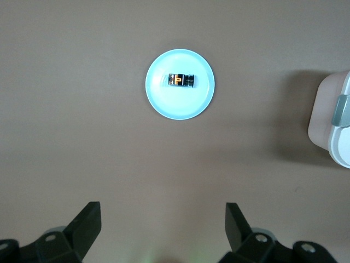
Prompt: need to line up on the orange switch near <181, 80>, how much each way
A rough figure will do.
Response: 1 inch right / 6 inches up

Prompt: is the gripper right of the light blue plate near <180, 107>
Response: nope

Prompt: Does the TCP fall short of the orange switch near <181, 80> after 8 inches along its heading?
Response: yep

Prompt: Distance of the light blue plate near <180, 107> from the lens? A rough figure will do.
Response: about 23 inches

